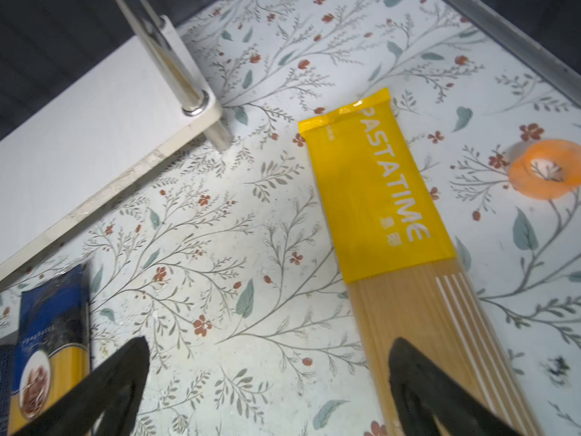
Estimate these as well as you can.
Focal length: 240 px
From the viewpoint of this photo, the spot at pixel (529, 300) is 0.186 metres away.
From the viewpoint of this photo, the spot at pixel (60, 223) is 0.232 metres away.
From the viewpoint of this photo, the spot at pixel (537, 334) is 0.179 metres away.
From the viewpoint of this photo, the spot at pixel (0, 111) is 0.425 metres away.
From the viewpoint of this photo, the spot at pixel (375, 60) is 0.283 metres away.
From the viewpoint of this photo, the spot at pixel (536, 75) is 0.239 metres away.
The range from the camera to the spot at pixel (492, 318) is 0.187 metres.
